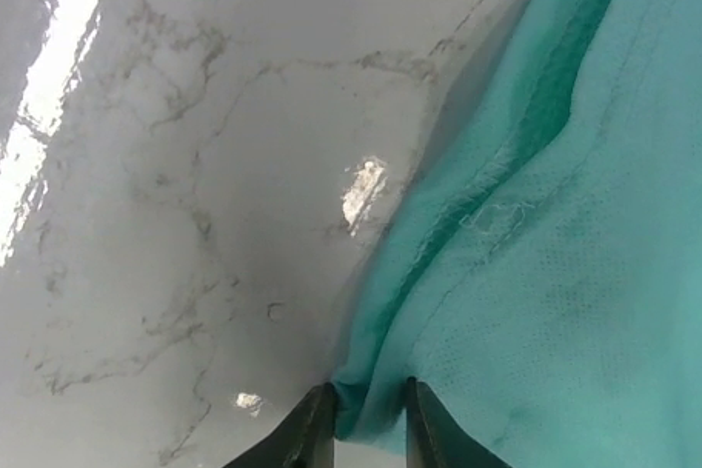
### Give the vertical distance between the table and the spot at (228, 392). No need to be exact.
Its height is 0 inches.

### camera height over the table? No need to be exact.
The camera is at 5 inches.

